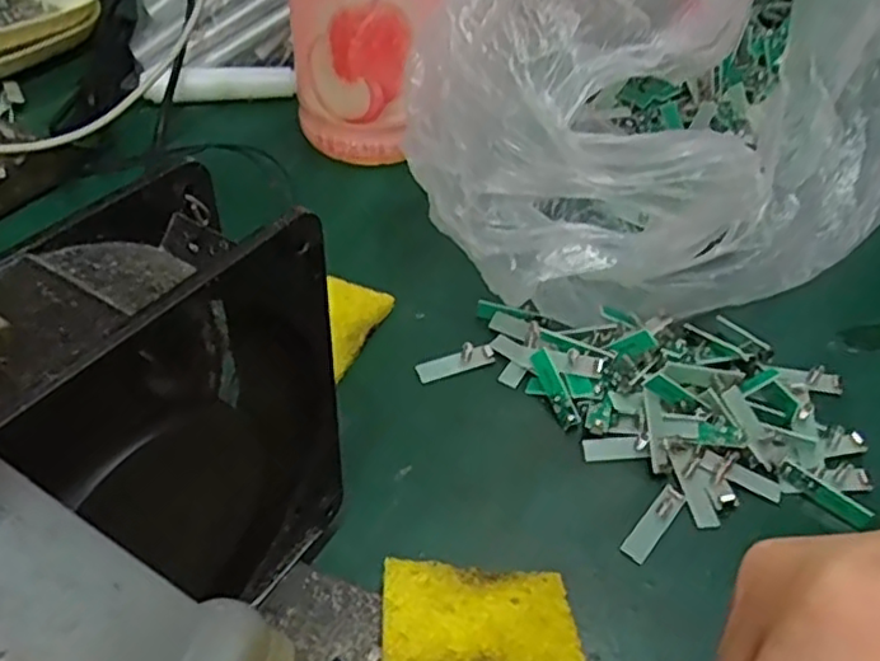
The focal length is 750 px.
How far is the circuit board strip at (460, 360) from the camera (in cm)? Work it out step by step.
Endpoints: (416, 372), (492, 349)
Actual size ≈ 3.3 cm
Size in the image = √((492 − 416)² + (372 − 349)²) = 79 px
Depth = focal length × actual size / size in the image = 750 × 3.3 / 79 = 31.3 cm
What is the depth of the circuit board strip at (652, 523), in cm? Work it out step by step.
Endpoints: (678, 491), (629, 557)
Actual size ≈ 2.8 cm
Size in the image = √((678 − 629)² + (557 − 491)²) = 82 px
Depth = focal length × actual size / size in the image = 750 × 2.8 / 82 = 25.6 cm
